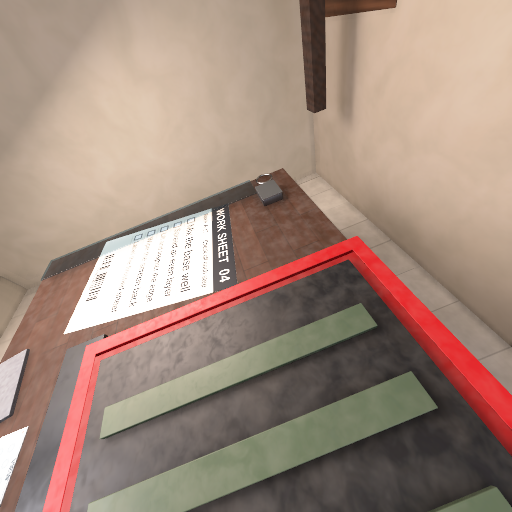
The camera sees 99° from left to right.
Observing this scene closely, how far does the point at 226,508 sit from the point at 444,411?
470 millimetres

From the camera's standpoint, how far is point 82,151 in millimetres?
1841

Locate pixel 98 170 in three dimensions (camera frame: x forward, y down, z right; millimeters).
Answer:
(1970, -781, -1439)

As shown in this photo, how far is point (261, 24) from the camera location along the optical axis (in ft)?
5.313

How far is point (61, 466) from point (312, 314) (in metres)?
0.763

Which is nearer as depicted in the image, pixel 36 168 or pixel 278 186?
pixel 278 186

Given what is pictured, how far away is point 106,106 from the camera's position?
5.542ft

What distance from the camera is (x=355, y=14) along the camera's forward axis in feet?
4.121

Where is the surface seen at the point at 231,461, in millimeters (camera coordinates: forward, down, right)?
(451, 430, -51)

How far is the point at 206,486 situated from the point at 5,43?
2.505m

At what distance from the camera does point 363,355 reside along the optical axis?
0.526 m

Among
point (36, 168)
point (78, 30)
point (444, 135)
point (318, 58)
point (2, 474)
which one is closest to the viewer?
point (2, 474)

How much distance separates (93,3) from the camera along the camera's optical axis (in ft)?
4.417

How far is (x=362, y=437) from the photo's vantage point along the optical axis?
42.4 centimetres

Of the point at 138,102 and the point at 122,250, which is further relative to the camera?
the point at 138,102

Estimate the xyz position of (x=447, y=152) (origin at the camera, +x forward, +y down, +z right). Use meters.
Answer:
(1.064, -0.511, 0.945)

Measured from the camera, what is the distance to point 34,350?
0.973 m

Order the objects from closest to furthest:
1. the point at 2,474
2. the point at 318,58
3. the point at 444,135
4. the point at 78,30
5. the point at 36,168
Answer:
the point at 2,474
the point at 444,135
the point at 318,58
the point at 78,30
the point at 36,168

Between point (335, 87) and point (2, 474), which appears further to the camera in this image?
point (335, 87)

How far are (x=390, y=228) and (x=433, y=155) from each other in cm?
65.7

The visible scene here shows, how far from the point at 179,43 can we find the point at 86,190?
1486mm

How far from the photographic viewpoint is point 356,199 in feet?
6.581

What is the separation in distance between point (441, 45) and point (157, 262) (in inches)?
63.80
